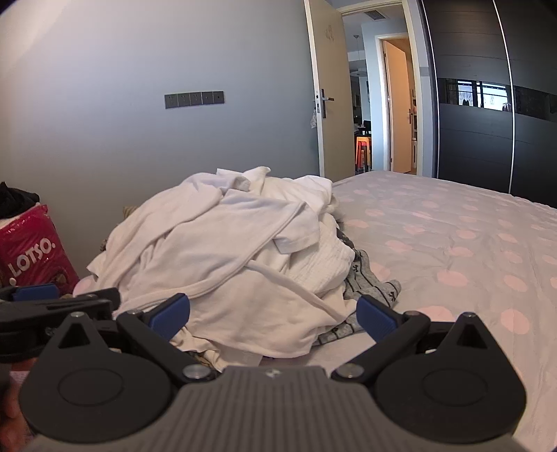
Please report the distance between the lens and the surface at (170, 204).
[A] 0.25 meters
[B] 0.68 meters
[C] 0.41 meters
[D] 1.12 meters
[C] 0.41 meters
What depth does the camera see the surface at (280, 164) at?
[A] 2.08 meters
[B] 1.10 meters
[A] 2.08 meters
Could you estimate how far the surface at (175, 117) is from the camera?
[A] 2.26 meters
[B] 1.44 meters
[B] 1.44 meters
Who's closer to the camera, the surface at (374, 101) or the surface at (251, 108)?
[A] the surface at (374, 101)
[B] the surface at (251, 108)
[B] the surface at (251, 108)
